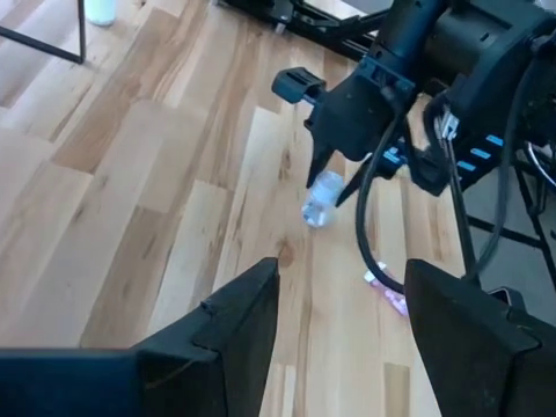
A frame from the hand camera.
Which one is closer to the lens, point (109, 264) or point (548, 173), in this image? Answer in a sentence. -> Between point (109, 264) and point (548, 173), the one that comes first in depth is point (109, 264).
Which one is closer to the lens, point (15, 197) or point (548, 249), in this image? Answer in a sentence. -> Between point (15, 197) and point (548, 249), the one that comes first in depth is point (15, 197).
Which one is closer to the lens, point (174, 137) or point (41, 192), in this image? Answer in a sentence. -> Between point (174, 137) and point (41, 192), the one that comes first in depth is point (41, 192).
